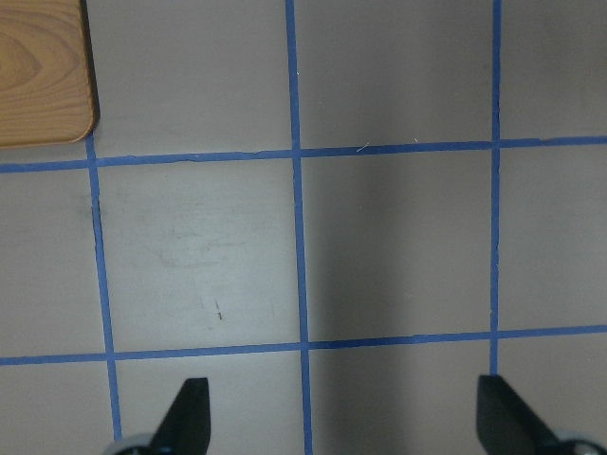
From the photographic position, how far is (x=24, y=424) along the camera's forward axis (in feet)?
1.81

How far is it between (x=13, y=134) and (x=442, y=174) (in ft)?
1.66

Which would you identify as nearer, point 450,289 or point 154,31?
point 154,31

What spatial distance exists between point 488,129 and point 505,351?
281 millimetres

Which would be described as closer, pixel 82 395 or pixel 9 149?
pixel 9 149

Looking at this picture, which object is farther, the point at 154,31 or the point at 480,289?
the point at 480,289

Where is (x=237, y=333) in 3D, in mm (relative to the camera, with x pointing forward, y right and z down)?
(547, -87, 133)

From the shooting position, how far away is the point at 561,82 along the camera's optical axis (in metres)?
0.52

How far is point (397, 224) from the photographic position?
537mm

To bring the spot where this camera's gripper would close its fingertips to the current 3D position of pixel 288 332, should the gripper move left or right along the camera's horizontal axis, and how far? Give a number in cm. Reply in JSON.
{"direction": "left", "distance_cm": 3.5}

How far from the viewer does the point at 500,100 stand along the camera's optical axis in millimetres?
524

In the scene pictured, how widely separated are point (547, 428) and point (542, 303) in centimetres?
50.2

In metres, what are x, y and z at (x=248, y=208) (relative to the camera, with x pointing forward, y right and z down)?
(0.530, -0.071, -0.022)

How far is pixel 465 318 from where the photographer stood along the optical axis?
55.3 centimetres

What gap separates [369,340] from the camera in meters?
0.55

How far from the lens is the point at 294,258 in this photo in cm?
53.8

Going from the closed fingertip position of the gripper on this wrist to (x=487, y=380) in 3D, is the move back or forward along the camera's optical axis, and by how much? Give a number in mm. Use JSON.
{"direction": "back", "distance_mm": 21}

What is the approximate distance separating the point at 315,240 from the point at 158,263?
0.631 feet

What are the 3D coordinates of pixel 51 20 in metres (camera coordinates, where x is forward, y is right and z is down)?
(0.495, -0.290, -0.234)

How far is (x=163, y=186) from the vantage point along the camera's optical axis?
523 millimetres

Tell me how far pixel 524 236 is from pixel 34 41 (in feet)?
2.04

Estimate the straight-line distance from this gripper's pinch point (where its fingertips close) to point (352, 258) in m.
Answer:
0.38

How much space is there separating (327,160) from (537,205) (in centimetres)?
26.5

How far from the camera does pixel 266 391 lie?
556 millimetres

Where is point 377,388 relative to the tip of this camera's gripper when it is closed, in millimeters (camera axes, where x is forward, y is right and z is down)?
(400, 77, 148)
